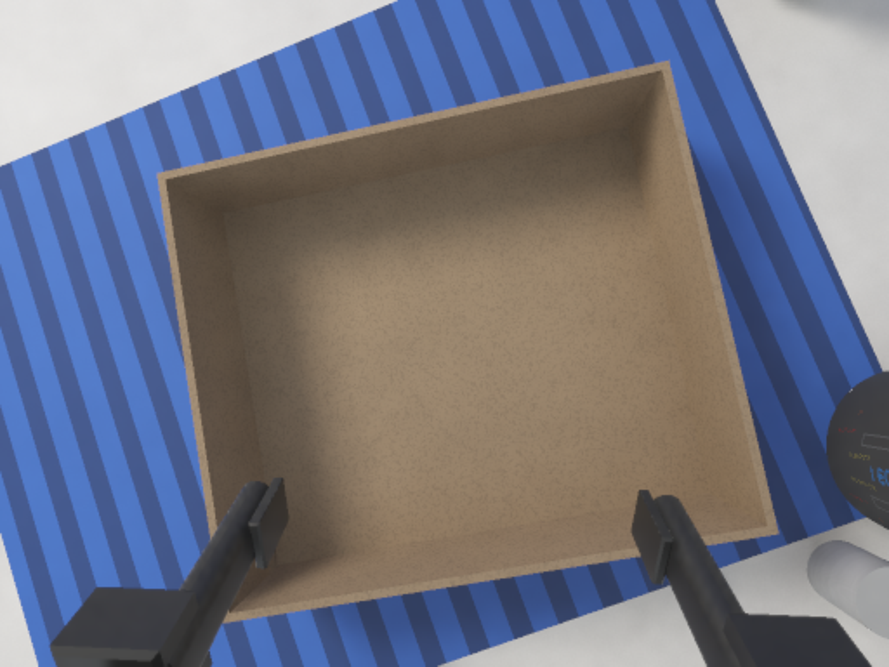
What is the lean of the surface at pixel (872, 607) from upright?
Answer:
90°.
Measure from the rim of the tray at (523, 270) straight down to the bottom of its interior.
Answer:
4.7 centimeters.
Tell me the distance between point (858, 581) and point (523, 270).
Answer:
18.7 centimeters.
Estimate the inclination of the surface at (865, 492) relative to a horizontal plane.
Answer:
85°.
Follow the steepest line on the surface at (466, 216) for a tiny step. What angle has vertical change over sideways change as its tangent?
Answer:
0°.
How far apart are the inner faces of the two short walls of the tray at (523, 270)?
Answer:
20.7 centimeters.
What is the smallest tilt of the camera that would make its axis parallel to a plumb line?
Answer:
6°.
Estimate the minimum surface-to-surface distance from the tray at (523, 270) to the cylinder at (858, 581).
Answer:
4.9 centimeters.
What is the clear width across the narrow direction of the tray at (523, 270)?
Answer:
17.8 centimeters.
